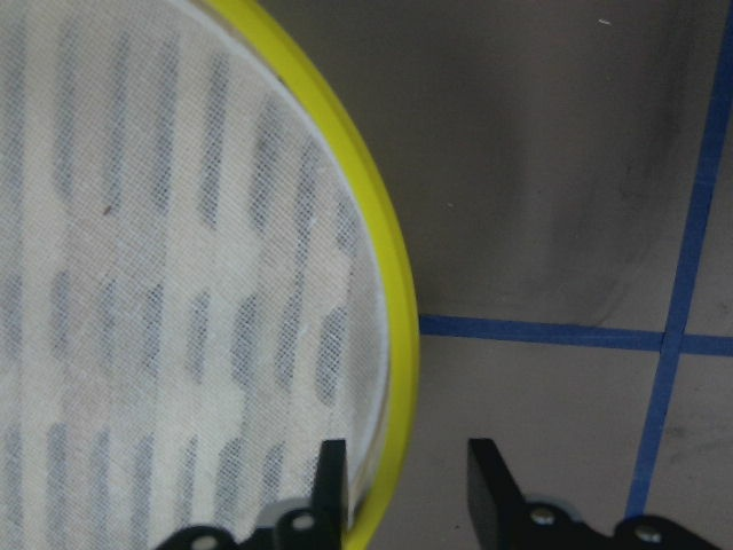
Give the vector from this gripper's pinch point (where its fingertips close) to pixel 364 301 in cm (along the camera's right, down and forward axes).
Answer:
(-1.4, -4.9, 2.9)

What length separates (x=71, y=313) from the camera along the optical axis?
8.29 inches

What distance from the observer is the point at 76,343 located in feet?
0.70

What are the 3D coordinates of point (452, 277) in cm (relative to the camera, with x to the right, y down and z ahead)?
(3.7, 0.3, 24.8)

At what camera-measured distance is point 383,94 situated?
0.23m

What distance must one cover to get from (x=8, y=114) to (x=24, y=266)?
5.7cm

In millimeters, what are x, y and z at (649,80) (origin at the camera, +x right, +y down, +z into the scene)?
(120, -83, 230)

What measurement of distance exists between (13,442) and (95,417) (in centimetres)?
3.6

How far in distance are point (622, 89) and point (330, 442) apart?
19.3 centimetres

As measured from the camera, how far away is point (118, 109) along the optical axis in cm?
19.0

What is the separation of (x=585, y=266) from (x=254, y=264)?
152mm

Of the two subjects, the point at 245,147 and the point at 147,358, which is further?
the point at 147,358

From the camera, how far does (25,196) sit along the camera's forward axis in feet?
0.66

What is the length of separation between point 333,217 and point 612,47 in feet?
0.48

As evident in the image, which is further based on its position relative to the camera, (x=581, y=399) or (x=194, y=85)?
(x=581, y=399)

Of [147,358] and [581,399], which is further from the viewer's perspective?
[581,399]

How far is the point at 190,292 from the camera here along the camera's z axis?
8.04 inches

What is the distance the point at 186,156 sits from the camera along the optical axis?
0.630 ft

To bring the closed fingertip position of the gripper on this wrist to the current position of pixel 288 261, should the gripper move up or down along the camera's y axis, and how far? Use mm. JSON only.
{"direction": "up", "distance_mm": 64}

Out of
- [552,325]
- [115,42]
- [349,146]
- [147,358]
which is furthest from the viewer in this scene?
[552,325]

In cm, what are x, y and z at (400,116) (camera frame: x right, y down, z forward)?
(1.2, -6.8, 23.2)

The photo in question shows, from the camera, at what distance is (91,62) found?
18.7 centimetres

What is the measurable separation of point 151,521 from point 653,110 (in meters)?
0.28

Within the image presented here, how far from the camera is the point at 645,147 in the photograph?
236 mm

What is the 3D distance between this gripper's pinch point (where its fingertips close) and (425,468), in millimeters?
117

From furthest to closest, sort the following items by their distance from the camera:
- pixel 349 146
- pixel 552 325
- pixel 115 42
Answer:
pixel 552 325 → pixel 115 42 → pixel 349 146

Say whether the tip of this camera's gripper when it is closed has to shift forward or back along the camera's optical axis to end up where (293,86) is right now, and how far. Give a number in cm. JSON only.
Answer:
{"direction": "back", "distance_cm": 2.5}
